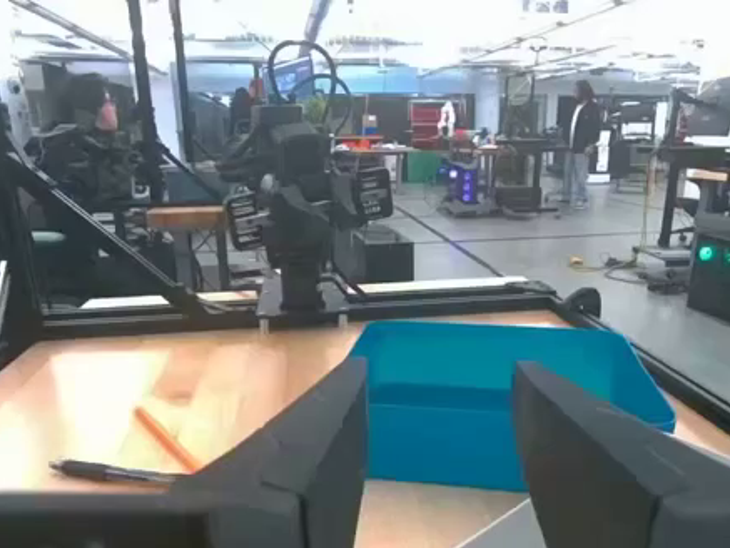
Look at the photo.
<question>What two moves in the plane normal to the approach direction would put the TCP in line with the pencil @ (x=167, y=438)?</question>
<answer>212 millimeters to the left and 227 millimeters down.</answer>
<question>How far ahead of the fingertips, along the approach axis, is the pencil @ (x=167, y=438)?</question>
<answer>About 309 millimeters.</answer>
